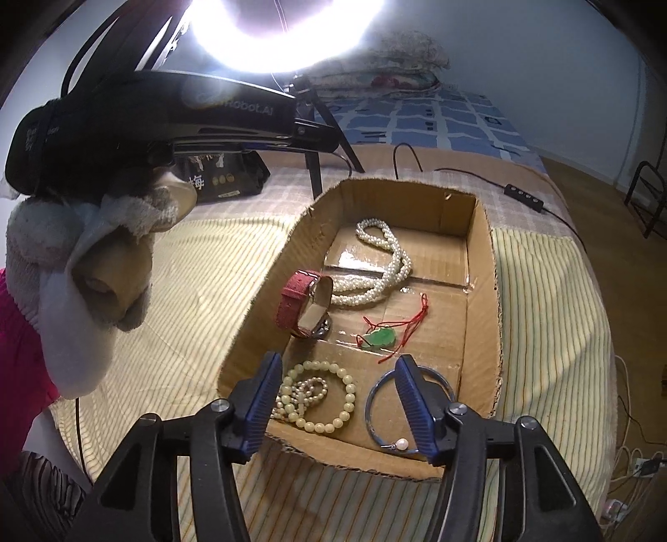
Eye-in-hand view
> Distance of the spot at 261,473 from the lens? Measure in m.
The spot at 261,473 sits about 0.166 m away.
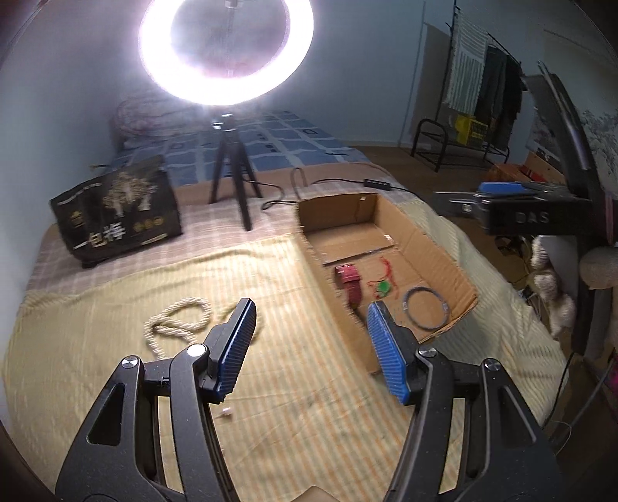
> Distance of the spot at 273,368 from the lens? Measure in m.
The spot at 273,368 sits about 0.232 m away.
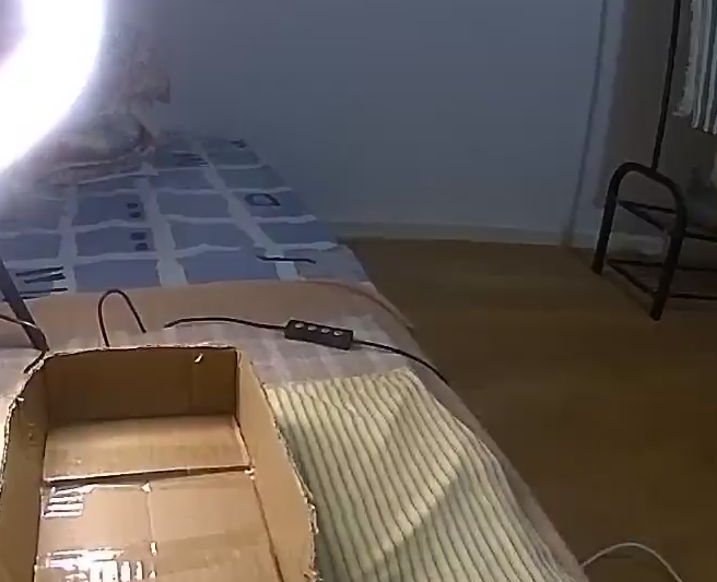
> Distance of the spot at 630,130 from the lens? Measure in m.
The spot at 630,130 sits about 2.241 m away.
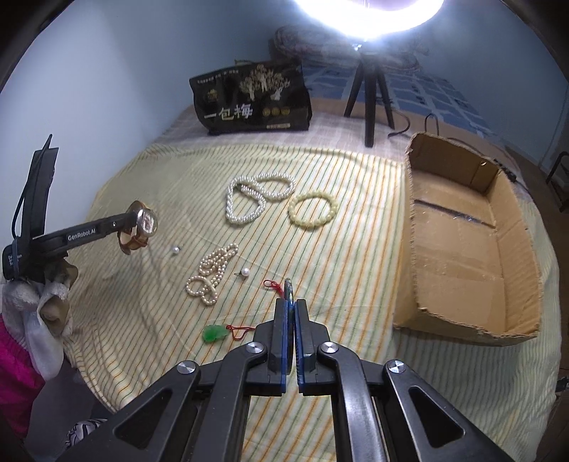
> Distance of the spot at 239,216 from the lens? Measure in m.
The spot at 239,216 sits about 0.279 m away.
